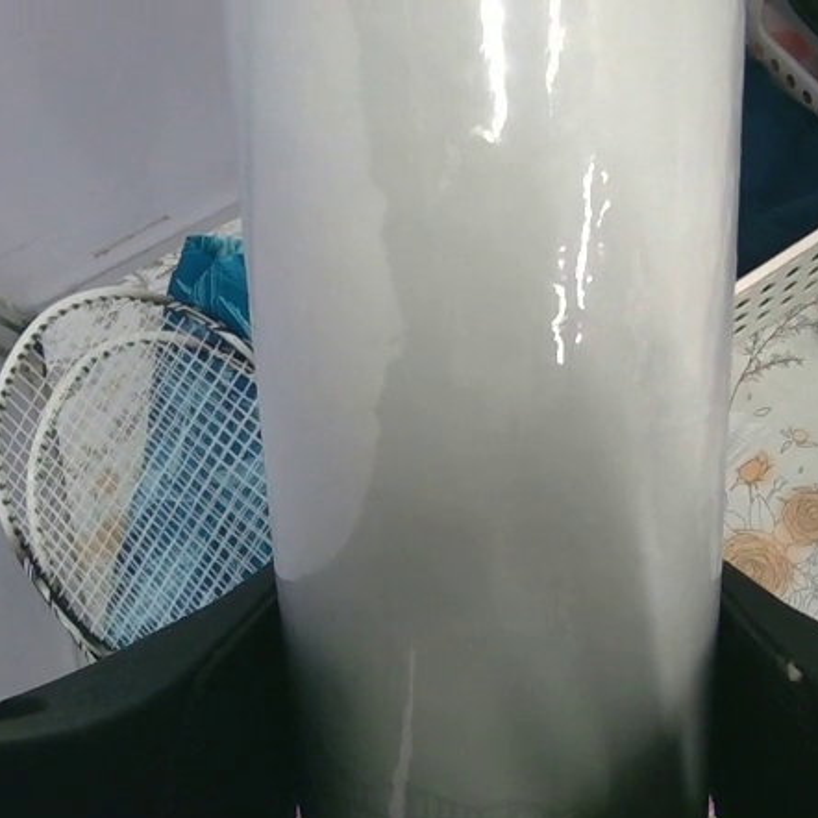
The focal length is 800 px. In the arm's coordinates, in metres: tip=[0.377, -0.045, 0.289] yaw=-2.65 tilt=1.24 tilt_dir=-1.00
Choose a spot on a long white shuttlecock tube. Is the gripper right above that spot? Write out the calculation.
Long white shuttlecock tube: pixel (491, 139)
Spot straight below the gripper: (508, 552)
Gap right in the image ~ 0.018 m, after correcting for the viewing angle (in raw pixels, the point is left of the landing spot)
Gap up in the image ~ 0.020 m
Image right, in the arm's axes = (cos(yaw), sin(yaw)) = (cos(-2.65), sin(-2.65)) = (-0.882, -0.472)
Image up, in the arm's axes = (-sin(yaw), cos(yaw)) = (0.472, -0.882)
Move = gap right * image right + gap up * image up = 0.018 * (-0.882, -0.472) + 0.020 * (0.472, -0.882) = (-0.006, -0.026) m
Goal = tip + move = (0.377, -0.045) + (-0.006, -0.026) = (0.371, -0.071) m
Distance to move = sqrt((-0.006)**2 + (-0.026)**2) = 0.027 m
Lined up (within 0.02 m)? 0.027 >= 0.02, so no
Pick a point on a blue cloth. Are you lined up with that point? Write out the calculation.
Blue cloth: pixel (807, 176)
Spot straight below the gripper: (508, 552)
Gap right in the image ~ 0.103 m
Gap up in the image ~ 0.240 m
Image right, in the arm's axes = (cos(yaw), sin(yaw)) = (cos(-2.65), sin(-2.65)) = (-0.882, -0.472)
Image up, in the arm's axes = (-sin(yaw), cos(yaw)) = (0.472, -0.882)
Move = gap right * image right + gap up * image up = 0.103 * (-0.882, -0.472) + 0.240 * (0.472, -0.882) = (0.022, -0.260) m
Goal = tip + move = (0.377, -0.045) + (0.022, -0.260) = (0.399, -0.305) m
Distance to move = sqrt(0.022**2 + (-0.260)**2) = 0.261 m
Lined up (within 0.02 m)? 0.261 >= 0.02, so no
